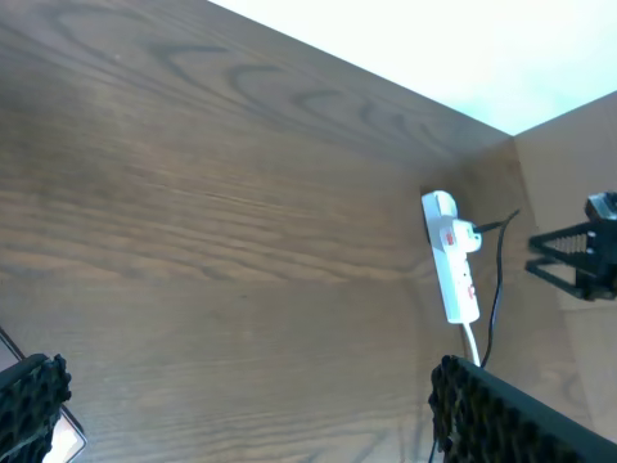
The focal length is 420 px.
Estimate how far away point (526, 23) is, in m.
0.62
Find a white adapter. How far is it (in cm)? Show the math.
Location: (454, 237)
Opposite edges: (444, 191), (473, 320)
Size in pixels = sqrt((473 - 444)**2 + (320 - 191)**2) = 132 px
Real size ~ 20.2 cm
Distance from the camera = focal length * real size / size in pixels = 420 * 20.2 / 132 = 64.3 cm
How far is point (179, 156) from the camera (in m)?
0.43
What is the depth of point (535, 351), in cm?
76.5
